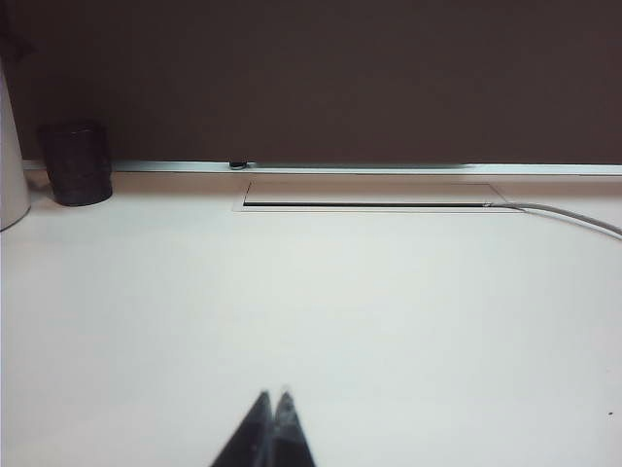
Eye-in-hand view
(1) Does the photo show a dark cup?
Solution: yes
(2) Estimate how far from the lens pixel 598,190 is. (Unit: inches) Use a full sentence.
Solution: Relative to the camera, pixel 598,190 sits at a depth of 26.8 in.
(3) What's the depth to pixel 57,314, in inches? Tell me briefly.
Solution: The camera depth at pixel 57,314 is 15.4 in.
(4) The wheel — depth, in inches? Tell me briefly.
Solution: I can't find the wheel in this picture.
